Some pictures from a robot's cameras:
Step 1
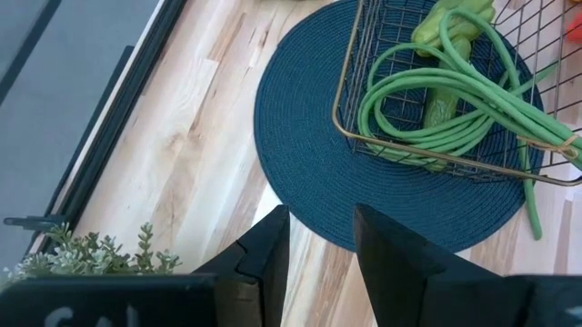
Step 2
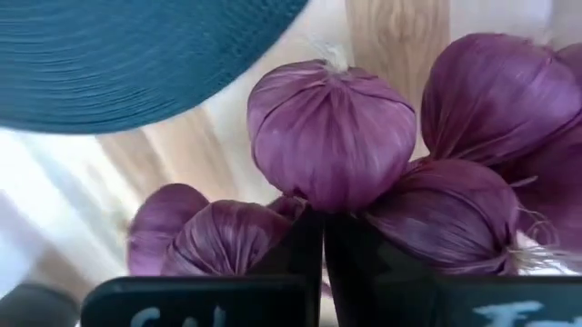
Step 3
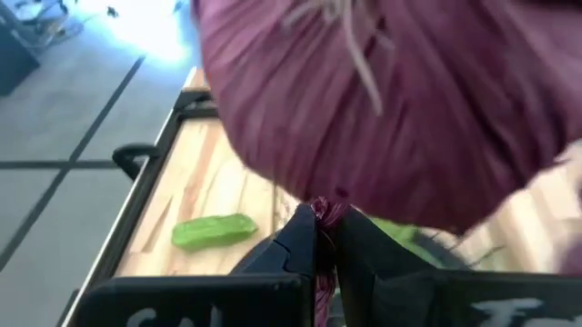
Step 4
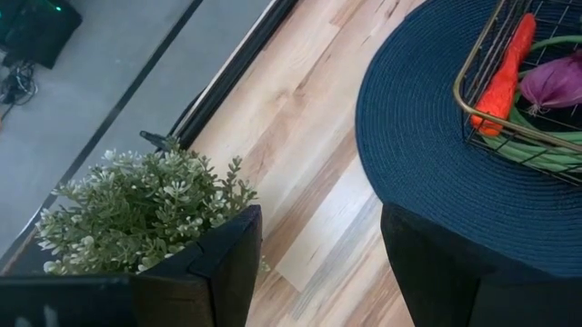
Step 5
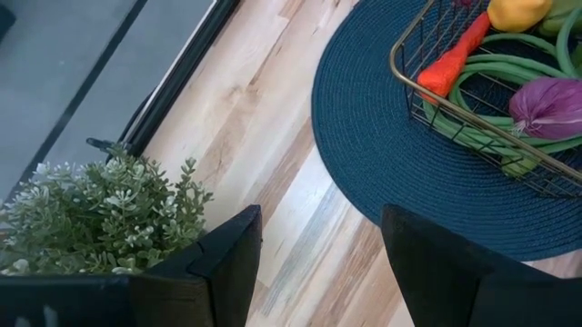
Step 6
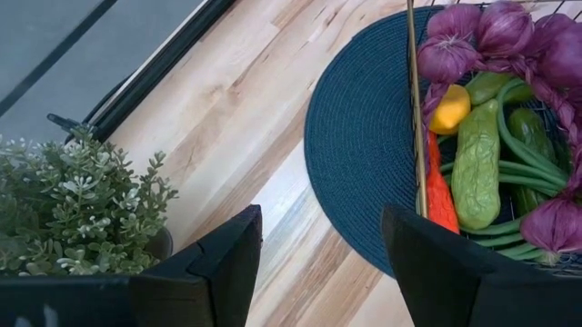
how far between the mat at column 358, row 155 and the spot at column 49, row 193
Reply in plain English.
Estimated: 0.305 metres.

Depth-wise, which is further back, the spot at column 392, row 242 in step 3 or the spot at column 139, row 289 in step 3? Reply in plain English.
The spot at column 392, row 242 in step 3.

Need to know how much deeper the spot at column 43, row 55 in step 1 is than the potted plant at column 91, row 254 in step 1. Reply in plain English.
1.275 metres more distance.

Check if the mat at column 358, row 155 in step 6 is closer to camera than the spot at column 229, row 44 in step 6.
Yes.

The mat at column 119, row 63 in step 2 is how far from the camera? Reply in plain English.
Its depth is about 0.158 metres.

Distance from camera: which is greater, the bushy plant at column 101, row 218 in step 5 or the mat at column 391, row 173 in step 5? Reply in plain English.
The mat is more distant.

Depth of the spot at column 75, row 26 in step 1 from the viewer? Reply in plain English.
1.520 metres.

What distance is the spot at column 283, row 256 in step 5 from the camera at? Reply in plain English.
I'd say 0.360 metres.

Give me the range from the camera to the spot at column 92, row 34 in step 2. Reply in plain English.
Roughly 0.151 metres from the viewpoint.

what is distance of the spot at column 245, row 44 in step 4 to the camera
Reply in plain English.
That's 0.460 metres.

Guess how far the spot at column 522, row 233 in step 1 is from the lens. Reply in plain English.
Around 0.349 metres.

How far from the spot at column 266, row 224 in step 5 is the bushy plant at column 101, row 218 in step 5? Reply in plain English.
It's about 0.192 metres.

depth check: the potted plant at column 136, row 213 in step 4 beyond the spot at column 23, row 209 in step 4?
No.

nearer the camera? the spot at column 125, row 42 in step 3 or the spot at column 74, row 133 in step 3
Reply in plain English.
Closer: the spot at column 74, row 133 in step 3

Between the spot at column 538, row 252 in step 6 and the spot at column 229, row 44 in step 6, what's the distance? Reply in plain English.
It comes to 0.457 metres.

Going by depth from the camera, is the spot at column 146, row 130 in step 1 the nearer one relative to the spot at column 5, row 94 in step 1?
Yes.

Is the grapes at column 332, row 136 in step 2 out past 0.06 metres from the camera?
Yes.

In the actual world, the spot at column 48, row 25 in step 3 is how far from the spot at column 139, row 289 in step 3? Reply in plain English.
approx 4.512 metres

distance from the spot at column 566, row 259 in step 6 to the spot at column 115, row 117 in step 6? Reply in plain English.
approx 0.582 metres

